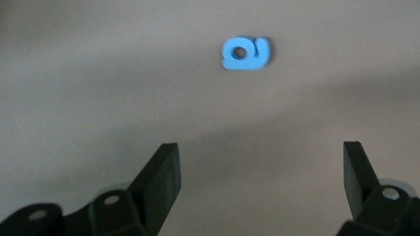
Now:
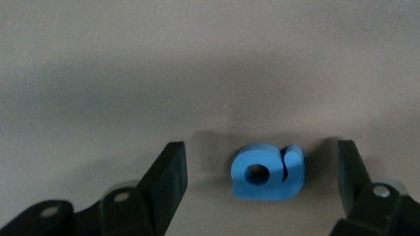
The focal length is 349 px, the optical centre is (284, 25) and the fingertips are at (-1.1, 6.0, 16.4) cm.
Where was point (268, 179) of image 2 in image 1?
[245, 56]
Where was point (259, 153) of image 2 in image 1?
[240, 39]
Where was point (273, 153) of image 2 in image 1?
[250, 40]
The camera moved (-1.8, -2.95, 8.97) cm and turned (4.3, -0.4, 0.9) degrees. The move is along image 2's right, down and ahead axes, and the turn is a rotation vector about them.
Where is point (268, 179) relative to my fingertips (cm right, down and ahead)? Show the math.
Match in image 1: (245, 56)
Lens distortion: small
With the camera's turn undone = (245, 56) rotated by (-4.3, 0.4, -0.9) degrees = (248, 83)
Disparity in y = 83 - 179 = -96 px
Pixels from centre = 83 - 25 = 58 px
Depth = (focal length * move down - pixels from centre * move ahead) / disparity = (349 * (-2.95) - 58 * 8.97) / (-96) = (-1029.55 - 520.26) / (-96) = -1549.81 / (-96) = 16.1 cm
Right of the camera = (x - centre x) * depth / focal length = (268 - 284) * 16.1 / 349 = -0.7 cm
Down from the camera = (y - centre y) * depth / focal length = (179 - 25) * 16.1 / 349 = 7.1 cm
Offset = (right, down, depth) - fingertips = (-0.7, 7.1, 16.1) - (-1.1, 6.0, 16.4) = (0.4, 1.1, -0.3) cm
Is that point where the fingertips would close? maybe
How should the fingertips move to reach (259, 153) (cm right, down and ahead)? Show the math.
Match in image 1: (240, 39)
Lens distortion: small
With the camera's turn undone = (240, 39) rotated by (-4.3, 0.4, -0.9) degrees = (243, 66)
Disparity in y = 66 - 153 = -87 px
Pixels from centre = 66 - 25 = 41 px
Depth = (focal length * move down - pixels from centre * move ahead) / disparity = (349 * (-2.95) - 41 * 8.97) / (-87) = (-1029.55 - 367.77) / (-87) = -1397.32 / (-87) = 16.1 cm
Right of the camera = (x - centre x) * depth / focal length = (259 - 284) * 16.1 / 349 = -1.2 cm
Down from the camera = (y - centre y) * depth / focal length = (153 - 25) * 16.1 / 349 = 5.9 cm
Offset = (right, down, depth) - fingertips = (-1.2, 5.9, 16.1) - (-1.1, 6.0, 16.4) = (-0.1, -0.1, -0.3) cm
Is that point where the fingertips would close? yes
